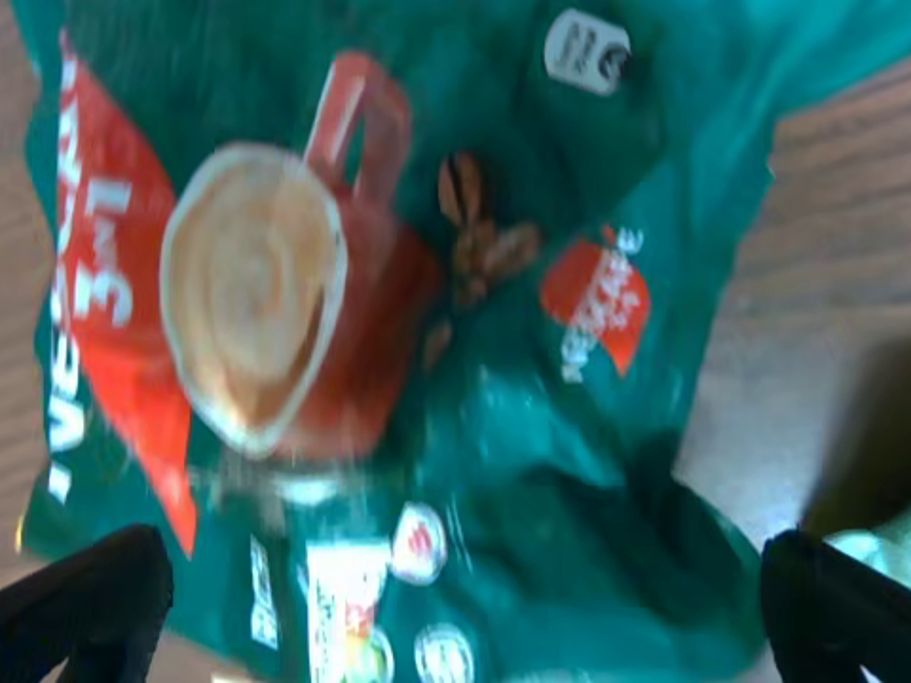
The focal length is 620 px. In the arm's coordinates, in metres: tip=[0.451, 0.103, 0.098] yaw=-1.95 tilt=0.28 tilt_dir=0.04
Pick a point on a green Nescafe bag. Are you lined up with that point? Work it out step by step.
Green Nescafe bag: at (412, 496)
Where the gripper would land: (478, 465)
Offset right in the picture ≈ -0.012 m
Offset up in the picture ≈ -0.004 m
Picture right, in the arm's axes = (cos(yaw), sin(yaw)) = (cos(-1.95), sin(-1.95)) = (-0.370, -0.929)
Picture up, in the arm's axes = (-sin(yaw), cos(yaw)) = (0.929, -0.370)
Move = offset right * picture right + offset up * picture up = -0.012 * (-0.370, -0.929) + (-0.004) * (0.929, -0.370) = (0.001, 0.013) m
New position = tip + move = (0.451, 0.103) + (0.001, 0.013) = (0.452, 0.116) m
Distance to move = sqrt(0.001^2 + 0.013^2) = 0.013 m
Lined up (within 0.02 m)? 0.013 < 0.02, so yes
